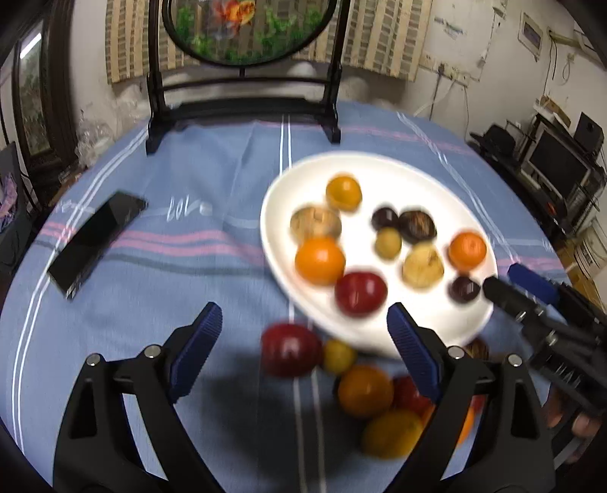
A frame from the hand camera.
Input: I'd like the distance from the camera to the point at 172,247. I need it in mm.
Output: Approx. 200 millimeters
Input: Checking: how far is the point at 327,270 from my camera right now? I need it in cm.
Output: Approx. 16.7 centimeters
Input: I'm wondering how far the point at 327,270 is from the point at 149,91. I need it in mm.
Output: Approx. 426 millimeters
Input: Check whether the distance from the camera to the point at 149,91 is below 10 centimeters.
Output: No
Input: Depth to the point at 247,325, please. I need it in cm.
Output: Approx. 16.4 centimeters
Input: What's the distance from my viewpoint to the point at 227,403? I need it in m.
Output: Approx. 0.123 meters
